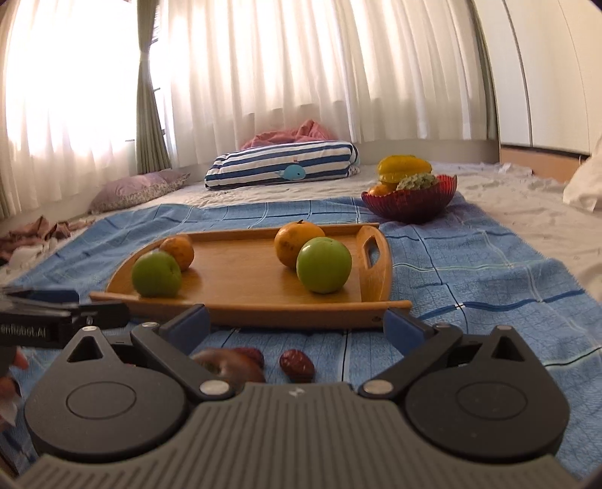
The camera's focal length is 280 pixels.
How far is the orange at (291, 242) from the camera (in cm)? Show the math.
True span ≈ 5.9 cm
Edge pixels: (278, 259), (310, 222)
Apparent span = √((310 − 278)² + (259 − 222)²) = 49 px
Distance from the camera = focal length × true span / apparent span = 280 × 5.9 / 49 = 33.7 cm
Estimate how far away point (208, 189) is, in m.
1.36
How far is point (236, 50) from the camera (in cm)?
151.4
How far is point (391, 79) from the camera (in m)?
1.44
